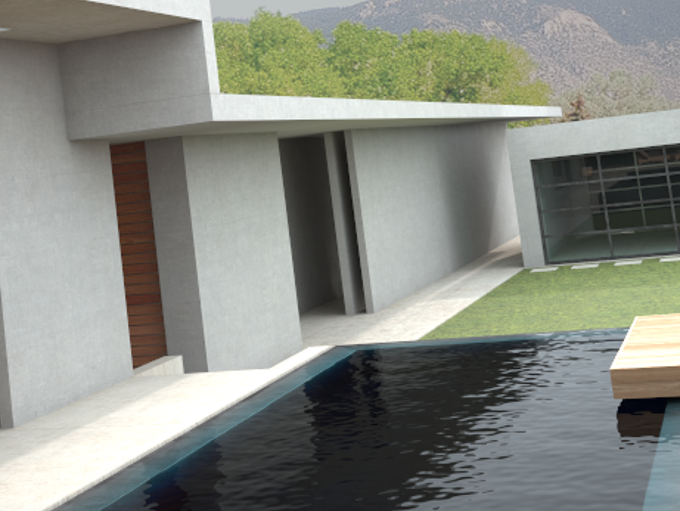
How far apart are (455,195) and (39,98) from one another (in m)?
17.8

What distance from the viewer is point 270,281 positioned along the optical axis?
1715 cm

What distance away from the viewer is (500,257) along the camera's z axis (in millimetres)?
29821

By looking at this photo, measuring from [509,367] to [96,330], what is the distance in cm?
385

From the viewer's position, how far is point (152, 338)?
15.4 metres

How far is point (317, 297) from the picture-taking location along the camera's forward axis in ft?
77.8

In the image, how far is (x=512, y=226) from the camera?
35.2m

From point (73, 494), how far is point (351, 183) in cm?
1351

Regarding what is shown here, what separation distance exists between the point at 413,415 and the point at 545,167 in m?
17.6

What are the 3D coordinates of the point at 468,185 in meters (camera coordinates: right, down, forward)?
(2.91, -1.61, 30.22)

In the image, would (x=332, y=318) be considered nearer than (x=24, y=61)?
No

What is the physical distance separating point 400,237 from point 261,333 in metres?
7.56

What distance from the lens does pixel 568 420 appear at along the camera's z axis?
9123mm

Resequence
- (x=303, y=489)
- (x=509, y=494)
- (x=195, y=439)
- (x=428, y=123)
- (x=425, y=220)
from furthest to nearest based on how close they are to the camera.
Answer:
(x=425, y=220) > (x=428, y=123) > (x=195, y=439) > (x=303, y=489) > (x=509, y=494)

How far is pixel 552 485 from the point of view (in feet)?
24.7

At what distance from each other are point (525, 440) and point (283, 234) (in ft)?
31.0

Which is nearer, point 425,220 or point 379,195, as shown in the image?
point 379,195

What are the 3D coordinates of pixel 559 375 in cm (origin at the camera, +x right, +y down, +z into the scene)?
(171, 91, 1078)

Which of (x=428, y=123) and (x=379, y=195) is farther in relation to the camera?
(x=428, y=123)

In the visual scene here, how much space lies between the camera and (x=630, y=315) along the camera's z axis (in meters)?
18.3

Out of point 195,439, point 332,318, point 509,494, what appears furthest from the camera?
point 332,318

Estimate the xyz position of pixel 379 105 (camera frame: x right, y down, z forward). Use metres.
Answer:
(0.54, -1.98, 17.43)

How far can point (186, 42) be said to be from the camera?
11.7 metres
